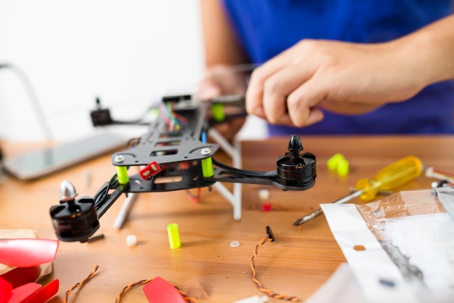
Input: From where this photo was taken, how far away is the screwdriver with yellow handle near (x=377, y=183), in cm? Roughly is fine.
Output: 43 cm
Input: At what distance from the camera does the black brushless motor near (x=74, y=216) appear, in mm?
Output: 319 mm
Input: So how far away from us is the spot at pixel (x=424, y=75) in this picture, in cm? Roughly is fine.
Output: 44 cm
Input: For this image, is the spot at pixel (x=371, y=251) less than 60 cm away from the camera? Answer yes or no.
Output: yes
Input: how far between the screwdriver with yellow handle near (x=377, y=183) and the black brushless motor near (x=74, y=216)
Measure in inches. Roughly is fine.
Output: 10 in
